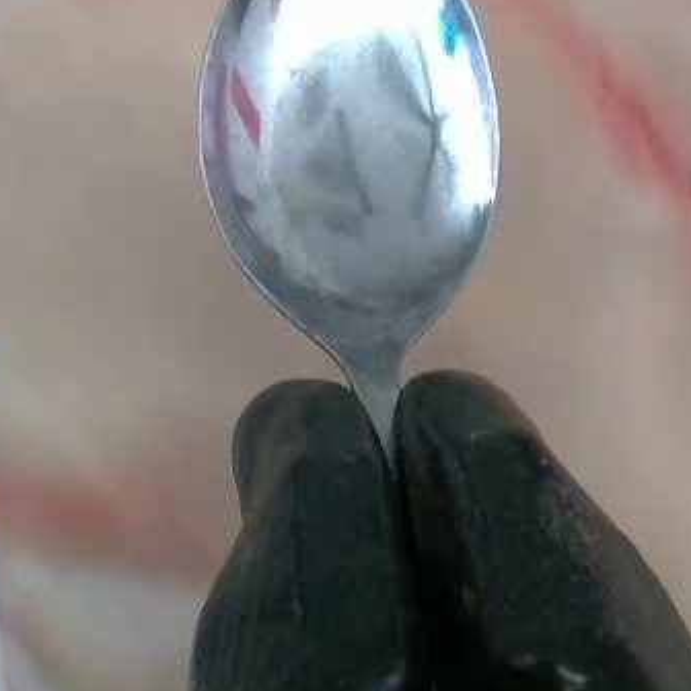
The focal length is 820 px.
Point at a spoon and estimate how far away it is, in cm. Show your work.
Pixel: (348, 147)
Opposite edges: (210, 205), (492, 205)
Size in the image = 492 - 210 = 282 px
Physical size ≈ 3.8 cm
Depth = focal length × physical size / size in the image = 820 × 3.8 / 282 = 11.0 cm
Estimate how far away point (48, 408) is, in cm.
14.0
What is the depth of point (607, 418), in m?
0.14
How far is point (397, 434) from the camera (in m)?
0.09
